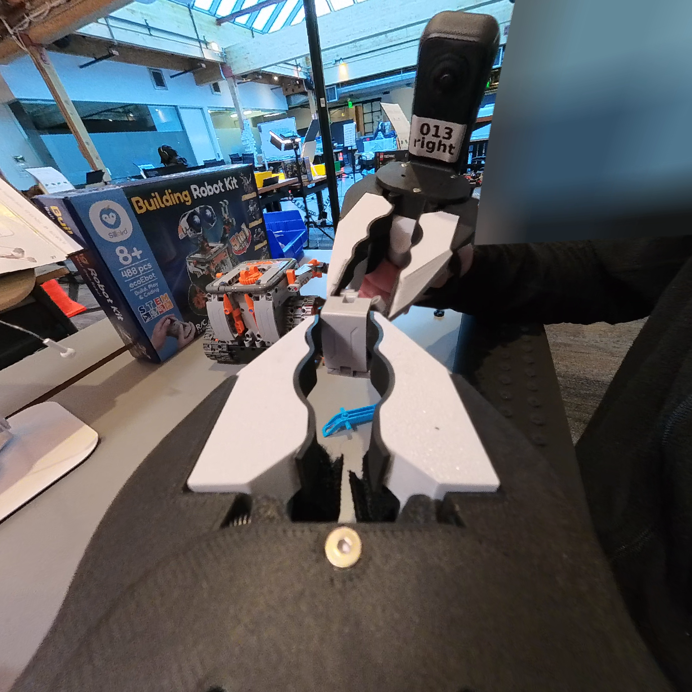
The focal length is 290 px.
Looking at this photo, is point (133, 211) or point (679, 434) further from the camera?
point (133, 211)

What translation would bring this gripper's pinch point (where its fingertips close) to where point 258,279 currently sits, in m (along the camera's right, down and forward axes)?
(-0.103, -0.063, 0.191)

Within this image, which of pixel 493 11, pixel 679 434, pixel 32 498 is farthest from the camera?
pixel 493 11

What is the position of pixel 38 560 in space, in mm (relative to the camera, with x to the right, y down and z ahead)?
(-237, 165, 223)

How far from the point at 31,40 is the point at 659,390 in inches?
306.43

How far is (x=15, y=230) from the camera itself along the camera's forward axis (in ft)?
0.945

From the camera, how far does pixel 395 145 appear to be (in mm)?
4532

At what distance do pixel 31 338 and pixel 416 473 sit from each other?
168.0 cm

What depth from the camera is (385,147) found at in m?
4.693

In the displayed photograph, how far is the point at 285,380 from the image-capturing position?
9.1cm

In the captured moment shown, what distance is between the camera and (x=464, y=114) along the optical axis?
0.194 metres

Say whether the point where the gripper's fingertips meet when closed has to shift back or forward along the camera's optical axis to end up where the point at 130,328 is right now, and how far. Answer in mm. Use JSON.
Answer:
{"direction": "forward", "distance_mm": 243}

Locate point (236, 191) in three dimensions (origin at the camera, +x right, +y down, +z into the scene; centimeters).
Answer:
(-19.2, -27.0, 50.8)

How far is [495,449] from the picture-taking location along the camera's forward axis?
0.230ft

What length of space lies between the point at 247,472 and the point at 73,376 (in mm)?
529

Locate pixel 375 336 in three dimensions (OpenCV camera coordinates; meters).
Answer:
(0.012, -0.004, 0.119)

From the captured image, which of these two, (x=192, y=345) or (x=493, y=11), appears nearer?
(x=192, y=345)

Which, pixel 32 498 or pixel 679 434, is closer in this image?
pixel 679 434

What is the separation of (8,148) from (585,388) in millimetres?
8510

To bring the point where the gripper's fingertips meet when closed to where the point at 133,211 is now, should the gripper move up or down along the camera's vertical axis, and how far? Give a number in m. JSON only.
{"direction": "up", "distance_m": 0.151}

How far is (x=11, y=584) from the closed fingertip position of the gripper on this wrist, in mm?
315

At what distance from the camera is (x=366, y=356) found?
15.4 centimetres

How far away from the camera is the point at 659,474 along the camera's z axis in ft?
0.595

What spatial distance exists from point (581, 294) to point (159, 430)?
1.637ft

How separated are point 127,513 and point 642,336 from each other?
0.346m

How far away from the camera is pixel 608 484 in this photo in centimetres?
21.1

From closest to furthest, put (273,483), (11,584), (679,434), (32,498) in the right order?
(273,483) → (679,434) → (11,584) → (32,498)
